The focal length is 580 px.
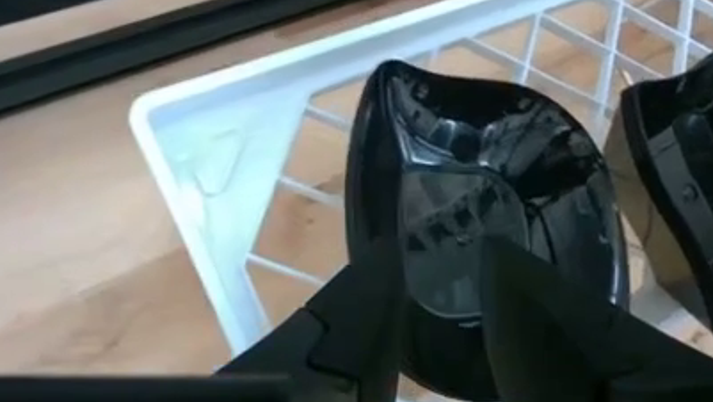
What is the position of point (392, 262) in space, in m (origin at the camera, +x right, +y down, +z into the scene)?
(0.006, 0.010, 0.092)

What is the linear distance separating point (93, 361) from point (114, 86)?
0.137 m

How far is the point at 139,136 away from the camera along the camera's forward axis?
159mm

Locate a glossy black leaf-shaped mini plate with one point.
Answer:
(486,194)

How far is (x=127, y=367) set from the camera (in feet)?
0.942

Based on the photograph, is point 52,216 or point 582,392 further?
point 52,216

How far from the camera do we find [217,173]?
6.80 inches

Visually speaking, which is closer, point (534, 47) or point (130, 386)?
point (130, 386)

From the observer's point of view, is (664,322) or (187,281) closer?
(664,322)

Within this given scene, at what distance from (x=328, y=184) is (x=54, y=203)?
0.452ft

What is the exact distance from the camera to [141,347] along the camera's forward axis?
11.42 inches

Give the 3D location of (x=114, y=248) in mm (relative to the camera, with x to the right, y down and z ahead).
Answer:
(-119, 23, 293)

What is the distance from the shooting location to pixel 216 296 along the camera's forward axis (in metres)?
0.158

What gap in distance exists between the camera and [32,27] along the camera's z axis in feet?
0.958

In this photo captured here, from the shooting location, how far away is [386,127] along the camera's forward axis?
0.519 feet

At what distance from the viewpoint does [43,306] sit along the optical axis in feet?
0.922

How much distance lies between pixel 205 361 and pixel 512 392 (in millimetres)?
238

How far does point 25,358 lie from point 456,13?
24.4 centimetres
